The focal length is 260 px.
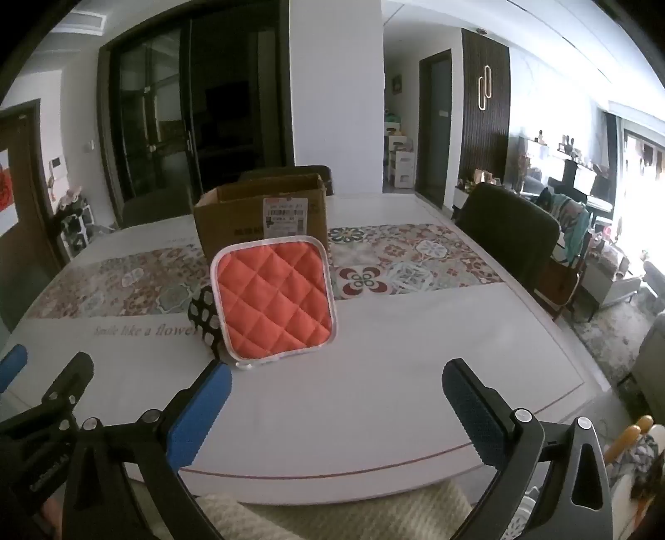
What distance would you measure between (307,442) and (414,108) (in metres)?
4.06

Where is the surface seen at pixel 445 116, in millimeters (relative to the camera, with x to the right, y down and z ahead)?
(1375, -2145, 2505)

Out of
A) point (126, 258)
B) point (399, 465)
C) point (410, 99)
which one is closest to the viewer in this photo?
point (399, 465)

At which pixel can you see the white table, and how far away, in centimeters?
[415, 332], 35.0 centimeters

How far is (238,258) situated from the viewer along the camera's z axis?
285 millimetres

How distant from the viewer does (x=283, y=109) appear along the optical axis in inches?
51.40

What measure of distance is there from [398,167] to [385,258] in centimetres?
349.1

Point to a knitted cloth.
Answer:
(374,515)

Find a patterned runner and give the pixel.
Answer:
[415, 258]

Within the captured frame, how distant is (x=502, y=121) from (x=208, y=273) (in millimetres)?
3203

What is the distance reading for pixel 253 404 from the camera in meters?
0.26

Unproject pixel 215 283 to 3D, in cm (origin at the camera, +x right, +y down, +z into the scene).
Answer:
(-14.0, -0.3, 27.3)

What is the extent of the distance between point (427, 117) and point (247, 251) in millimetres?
3833

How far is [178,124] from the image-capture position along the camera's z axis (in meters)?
1.31

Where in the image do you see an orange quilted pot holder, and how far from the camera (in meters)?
(274, 297), 0.308 meters

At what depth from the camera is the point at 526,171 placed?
2083mm

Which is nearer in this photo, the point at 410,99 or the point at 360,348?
the point at 360,348

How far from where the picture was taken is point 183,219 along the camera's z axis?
80.4cm

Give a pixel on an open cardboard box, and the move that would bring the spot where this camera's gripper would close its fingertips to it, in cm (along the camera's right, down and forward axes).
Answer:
(261, 218), offset (-12.7, -15.0, 27.9)

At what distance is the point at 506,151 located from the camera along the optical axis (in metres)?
2.22

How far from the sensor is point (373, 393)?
27.5 cm

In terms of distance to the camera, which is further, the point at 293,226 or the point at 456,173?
the point at 456,173
